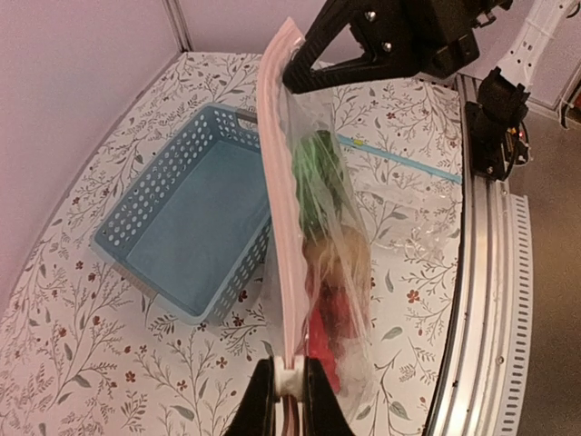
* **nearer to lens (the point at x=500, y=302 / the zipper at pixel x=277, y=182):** zipper at pixel x=277, y=182
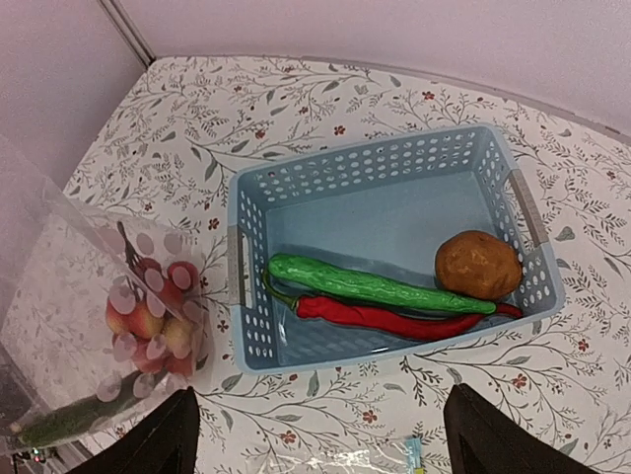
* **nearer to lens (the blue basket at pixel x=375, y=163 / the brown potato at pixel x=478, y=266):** brown potato
